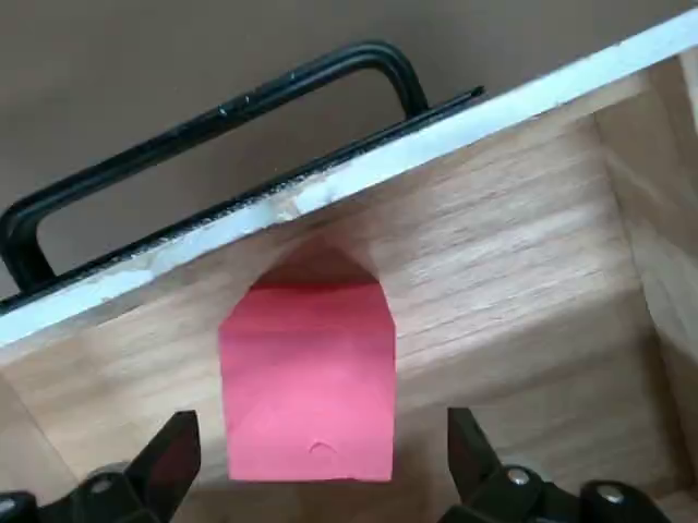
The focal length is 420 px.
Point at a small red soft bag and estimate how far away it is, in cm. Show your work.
Location: (310, 382)
Endpoints: (223, 379), (395, 379)
Apparent size = 395 − 223 = 172 px
Physical size ≈ 5.7 cm
Depth = focal length × physical size / apparent size = 420 × 5.7 / 172 = 13.9 cm
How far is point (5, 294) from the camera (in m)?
0.314
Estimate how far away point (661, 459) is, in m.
0.221
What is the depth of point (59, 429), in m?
0.213
